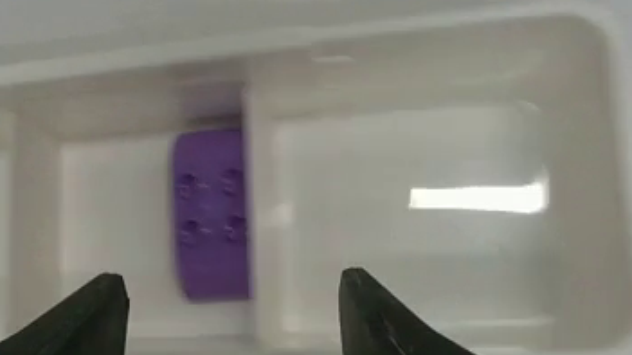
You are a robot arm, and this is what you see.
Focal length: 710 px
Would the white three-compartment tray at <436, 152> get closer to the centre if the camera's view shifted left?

no

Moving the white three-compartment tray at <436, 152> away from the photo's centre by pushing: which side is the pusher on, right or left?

left

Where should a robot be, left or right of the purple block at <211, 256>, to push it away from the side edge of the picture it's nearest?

left

